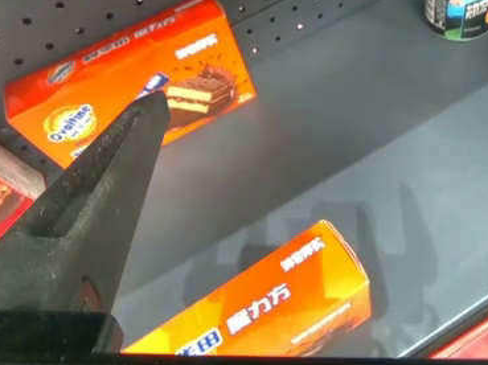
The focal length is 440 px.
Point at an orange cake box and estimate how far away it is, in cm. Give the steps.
Position in the image: (173, 56)
Edge pixels: (29, 141), (236, 43)
Span in the image = √((236 - 29)² + (141 - 43)²) = 229 px
Real span ≈ 17.6 cm
Depth = focal length · real span / span in the image = 440 · 17.6 / 229 = 33.8 cm
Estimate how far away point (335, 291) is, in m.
0.214
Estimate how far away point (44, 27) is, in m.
0.315
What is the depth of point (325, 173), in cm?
35.9
